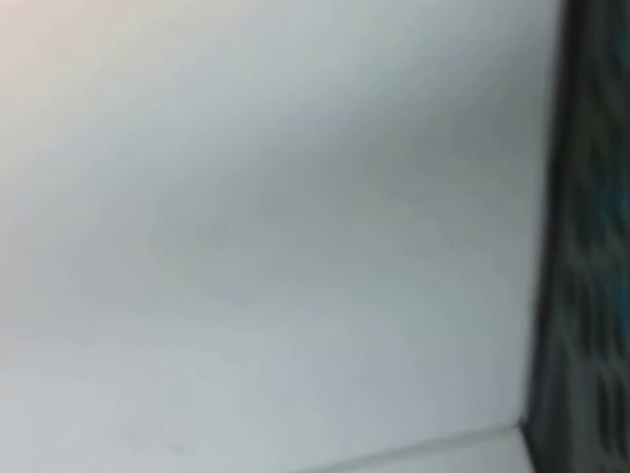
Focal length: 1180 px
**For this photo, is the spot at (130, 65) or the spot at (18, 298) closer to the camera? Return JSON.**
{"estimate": "spot at (130, 65)"}

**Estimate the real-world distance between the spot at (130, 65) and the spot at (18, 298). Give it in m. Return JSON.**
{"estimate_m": 0.087}

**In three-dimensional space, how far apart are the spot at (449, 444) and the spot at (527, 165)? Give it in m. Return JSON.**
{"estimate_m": 0.180}

